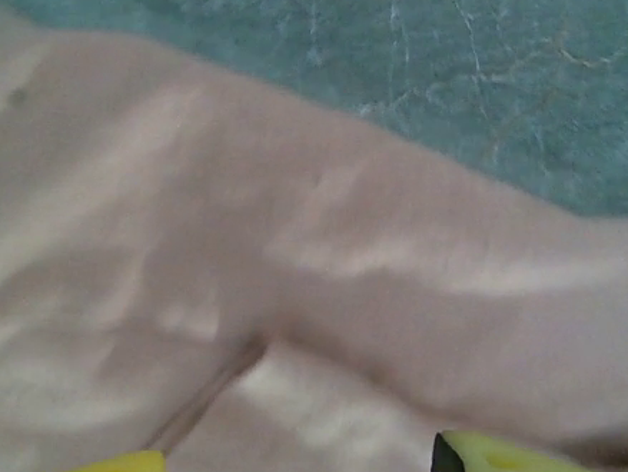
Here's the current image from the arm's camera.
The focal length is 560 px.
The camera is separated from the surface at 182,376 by 14.9 centimeters.
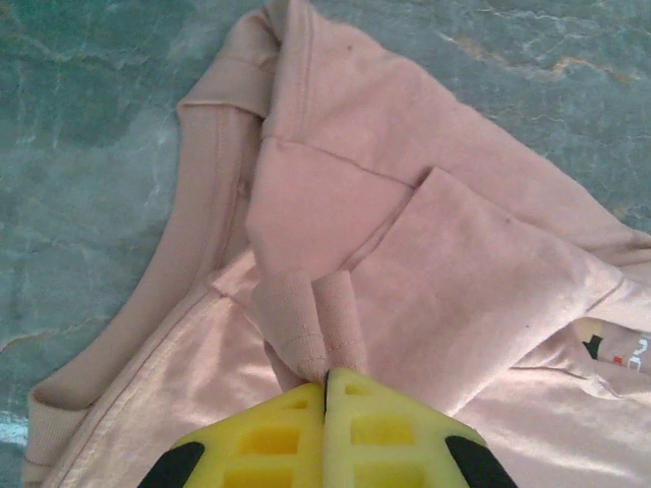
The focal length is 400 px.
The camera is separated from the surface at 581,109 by 27.5 centimeters.
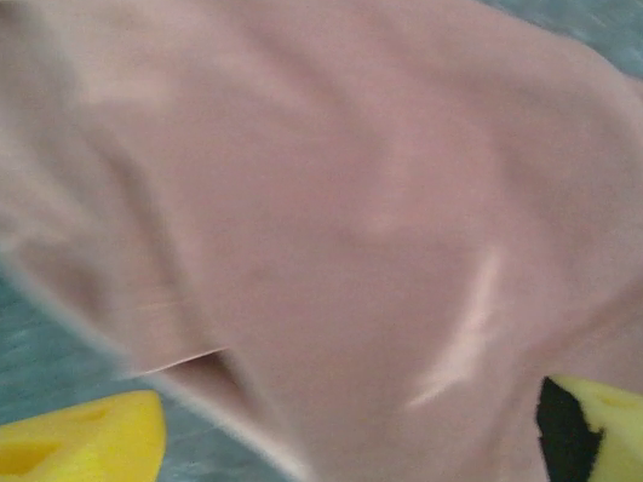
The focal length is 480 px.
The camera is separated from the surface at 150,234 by 18.7 centimeters.
